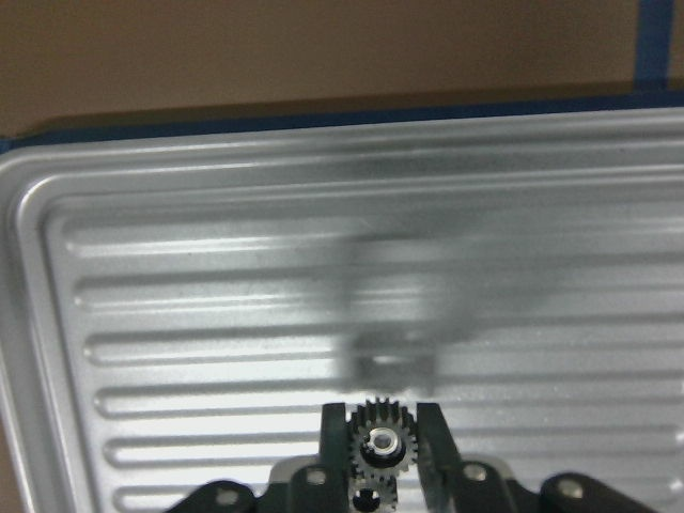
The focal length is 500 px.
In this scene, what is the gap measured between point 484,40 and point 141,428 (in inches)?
6.76

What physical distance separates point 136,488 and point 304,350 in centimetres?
8.5

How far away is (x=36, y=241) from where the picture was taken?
0.163 metres

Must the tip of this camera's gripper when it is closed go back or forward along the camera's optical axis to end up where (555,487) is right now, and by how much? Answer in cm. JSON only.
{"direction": "back", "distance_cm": 5.8}

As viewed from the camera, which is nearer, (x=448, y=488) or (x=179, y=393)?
(x=448, y=488)

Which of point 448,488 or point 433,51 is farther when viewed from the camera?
point 433,51

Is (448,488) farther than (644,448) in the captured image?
No

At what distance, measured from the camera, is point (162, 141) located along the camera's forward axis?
0.148 meters

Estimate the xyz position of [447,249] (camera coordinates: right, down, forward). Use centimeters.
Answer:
(3.3, -0.2, 15.8)

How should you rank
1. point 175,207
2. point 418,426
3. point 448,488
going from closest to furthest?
point 448,488, point 418,426, point 175,207

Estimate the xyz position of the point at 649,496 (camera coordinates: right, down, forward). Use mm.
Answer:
(108, 85, 174)

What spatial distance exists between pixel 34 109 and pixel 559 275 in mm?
175

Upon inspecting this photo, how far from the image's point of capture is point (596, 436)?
170 mm

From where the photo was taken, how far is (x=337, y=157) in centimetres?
15.3

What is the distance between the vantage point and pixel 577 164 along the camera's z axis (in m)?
0.151

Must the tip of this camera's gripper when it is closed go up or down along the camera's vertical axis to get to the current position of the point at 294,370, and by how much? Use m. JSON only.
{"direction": "up", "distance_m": 0.019}

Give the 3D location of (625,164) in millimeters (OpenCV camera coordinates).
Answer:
(85, -28, 150)

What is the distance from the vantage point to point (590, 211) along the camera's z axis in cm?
15.4

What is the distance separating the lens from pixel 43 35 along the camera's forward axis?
15.2 centimetres

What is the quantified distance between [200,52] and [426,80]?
0.226 feet

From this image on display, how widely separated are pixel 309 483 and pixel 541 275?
0.325 ft

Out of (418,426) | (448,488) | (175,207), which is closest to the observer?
(448,488)

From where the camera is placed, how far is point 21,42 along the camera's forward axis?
15.3cm

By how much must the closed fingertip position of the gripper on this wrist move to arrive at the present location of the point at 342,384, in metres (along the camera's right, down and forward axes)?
(-0.012, -0.014, 0.010)

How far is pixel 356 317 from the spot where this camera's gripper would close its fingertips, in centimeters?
3.8

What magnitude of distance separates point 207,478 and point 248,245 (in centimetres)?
8.9

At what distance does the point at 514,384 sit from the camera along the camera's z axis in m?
0.167
